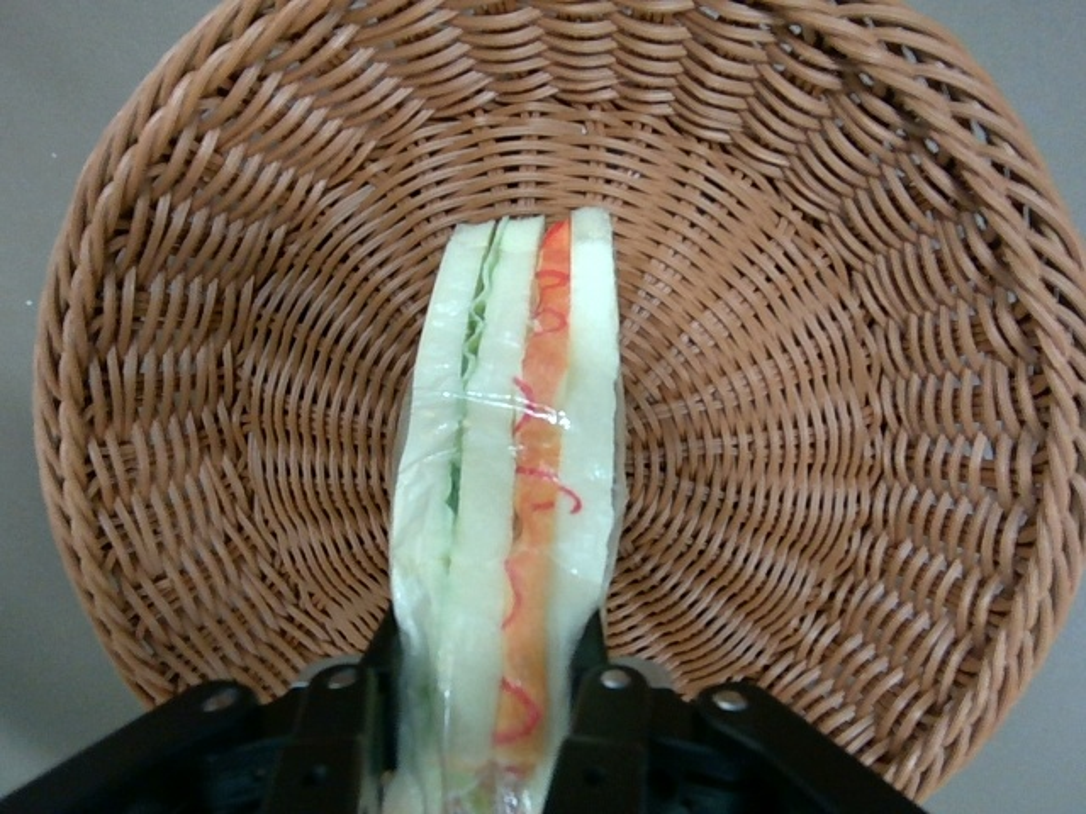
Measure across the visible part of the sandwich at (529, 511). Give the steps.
Physical size ≈ 5.0 cm
Endpoints: (393, 508), (622, 514)
Size in pixels = √((622 − 393)² + (514 − 508)²) = 229 px
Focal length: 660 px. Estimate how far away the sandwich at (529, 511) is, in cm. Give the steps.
Distance = focal length × physical size ÷ size in pixels = 660 × 5.0 ÷ 229 = 14.4 cm
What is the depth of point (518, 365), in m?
0.154
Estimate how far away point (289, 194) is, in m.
0.201
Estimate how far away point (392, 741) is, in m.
0.127
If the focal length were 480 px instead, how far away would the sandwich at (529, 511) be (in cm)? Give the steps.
Distance = focal length × physical size ÷ size in pixels = 480 × 5.0 ÷ 229 = 10.5 cm
